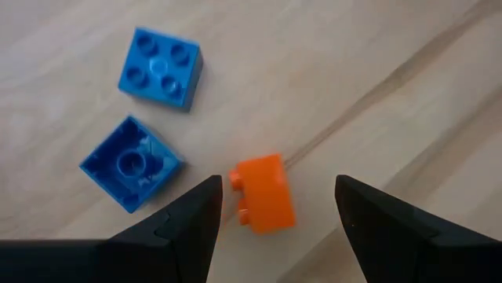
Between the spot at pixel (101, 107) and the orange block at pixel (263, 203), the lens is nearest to the orange block at pixel (263, 203).
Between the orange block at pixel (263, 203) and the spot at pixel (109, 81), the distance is 11.0 centimeters.
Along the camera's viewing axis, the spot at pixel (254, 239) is 14.7 centimeters out.
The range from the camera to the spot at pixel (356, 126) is 15.6 centimeters.
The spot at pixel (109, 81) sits 14.3 centimeters from the camera.
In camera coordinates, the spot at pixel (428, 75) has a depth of 16.2 centimeters.
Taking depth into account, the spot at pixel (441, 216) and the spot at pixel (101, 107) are 21.6 centimeters apart.
